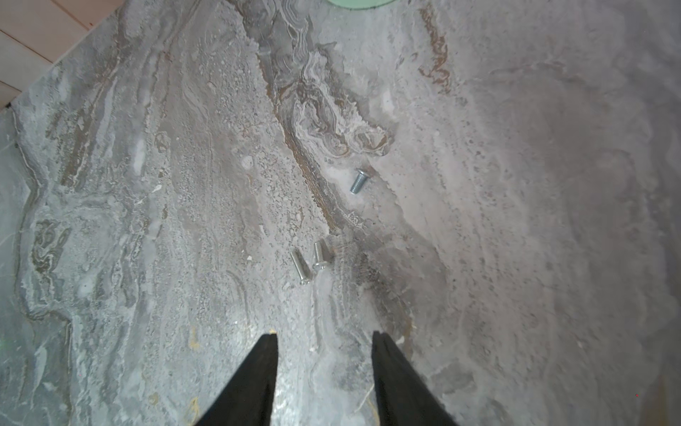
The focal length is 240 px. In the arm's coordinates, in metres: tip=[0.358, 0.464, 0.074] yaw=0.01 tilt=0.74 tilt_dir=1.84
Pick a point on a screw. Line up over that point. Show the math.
Screw: pixel (301, 267)
Where the gripper would land: (348, 320)
Error right in the picture ≈ -0.031 m
Error up in the picture ≈ 0.029 m
Picture right, in the arm's axes = (cos(yaw), sin(yaw)) = (cos(0.01), sin(0.01)) = (1.000, 0.010)
Picture up, in the arm's axes = (-sin(yaw), cos(yaw)) = (-0.010, 1.000)
Move = error right × picture right + error up × picture up = -0.031 × (1.000, 0.010) + 0.029 × (-0.010, 1.000) = (-0.031, 0.029) m
New position = tip + move = (0.358, 0.464) + (-0.031, 0.029) = (0.327, 0.493) m
Distance to move = √((-0.031)² + 0.029²) = 0.042 m
Already lined up (within 0.02 m)? 0.042 ≥ 0.02, so no
